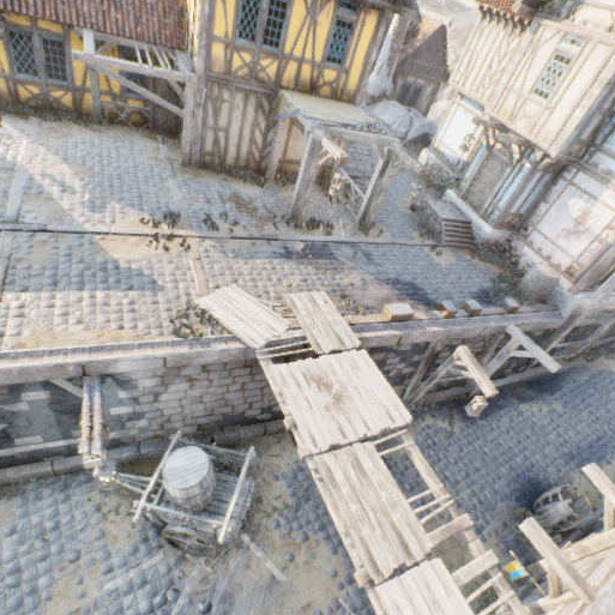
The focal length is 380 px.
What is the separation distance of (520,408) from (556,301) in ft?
13.3

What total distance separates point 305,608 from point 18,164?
1376 cm

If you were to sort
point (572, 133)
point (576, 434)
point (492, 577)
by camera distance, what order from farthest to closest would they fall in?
point (576, 434)
point (572, 133)
point (492, 577)

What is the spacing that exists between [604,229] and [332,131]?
9.21m

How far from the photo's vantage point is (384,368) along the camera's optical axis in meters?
11.2

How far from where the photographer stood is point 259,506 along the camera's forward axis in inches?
357

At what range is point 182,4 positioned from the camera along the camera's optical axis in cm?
1357

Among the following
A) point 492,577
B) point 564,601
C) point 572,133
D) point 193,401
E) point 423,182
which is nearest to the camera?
point 492,577

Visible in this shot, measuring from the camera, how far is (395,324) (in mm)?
10393

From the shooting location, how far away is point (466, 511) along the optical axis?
34.6ft

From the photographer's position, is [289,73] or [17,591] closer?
[17,591]

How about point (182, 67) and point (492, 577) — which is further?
point (182, 67)

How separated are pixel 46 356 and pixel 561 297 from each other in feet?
49.9

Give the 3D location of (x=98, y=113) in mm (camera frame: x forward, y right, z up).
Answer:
(14310, -7621, 7033)

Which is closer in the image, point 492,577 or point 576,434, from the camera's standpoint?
point 492,577

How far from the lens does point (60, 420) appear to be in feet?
25.4

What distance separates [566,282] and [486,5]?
39.8 feet

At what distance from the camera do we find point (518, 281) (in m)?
14.2

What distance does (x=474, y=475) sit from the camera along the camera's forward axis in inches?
453

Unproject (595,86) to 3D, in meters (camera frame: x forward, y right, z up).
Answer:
(11.77, 8.43, 6.42)

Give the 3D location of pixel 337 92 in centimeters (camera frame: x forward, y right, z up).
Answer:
(1413, 105, 758)

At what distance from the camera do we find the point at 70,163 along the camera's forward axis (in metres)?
12.0

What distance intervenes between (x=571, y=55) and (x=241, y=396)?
14343mm
